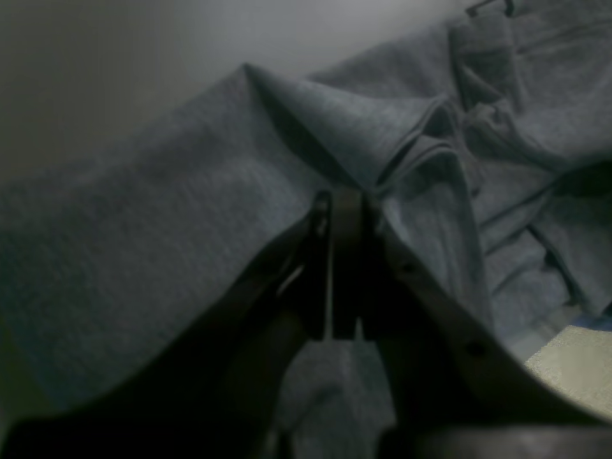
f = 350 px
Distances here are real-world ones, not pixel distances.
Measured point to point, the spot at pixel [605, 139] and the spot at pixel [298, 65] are 0.18 m apart.
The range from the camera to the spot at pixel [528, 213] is 0.19 m.
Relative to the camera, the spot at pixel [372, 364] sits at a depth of 0.15 m.
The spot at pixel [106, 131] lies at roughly 0.16 m from the camera.
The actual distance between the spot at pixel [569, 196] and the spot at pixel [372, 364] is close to 0.16 m.
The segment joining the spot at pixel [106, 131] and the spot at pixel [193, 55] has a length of 0.05 m.
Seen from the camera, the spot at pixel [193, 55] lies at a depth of 0.17 m.
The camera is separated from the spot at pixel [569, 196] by 0.20 m.
